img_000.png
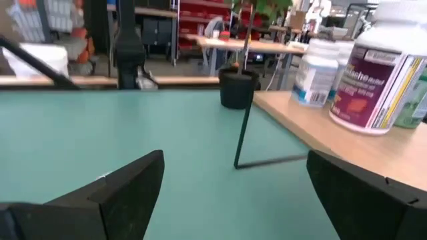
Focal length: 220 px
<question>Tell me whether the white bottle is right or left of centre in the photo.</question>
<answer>Right.</answer>
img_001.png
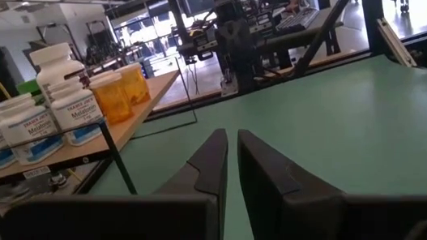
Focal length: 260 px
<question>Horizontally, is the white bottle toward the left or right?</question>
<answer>Left.</answer>
